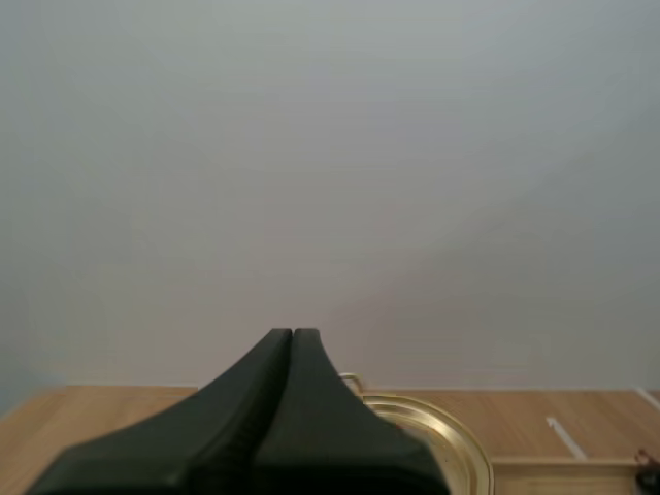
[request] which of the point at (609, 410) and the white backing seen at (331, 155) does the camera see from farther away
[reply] point at (609, 410)
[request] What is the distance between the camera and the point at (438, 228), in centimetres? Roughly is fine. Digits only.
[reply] 49
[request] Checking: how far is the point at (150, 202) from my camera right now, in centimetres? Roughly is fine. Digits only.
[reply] 47
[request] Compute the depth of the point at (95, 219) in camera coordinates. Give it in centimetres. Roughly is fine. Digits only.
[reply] 47
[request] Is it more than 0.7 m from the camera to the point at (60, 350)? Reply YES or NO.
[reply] NO
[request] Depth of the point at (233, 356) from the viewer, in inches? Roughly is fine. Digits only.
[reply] 21
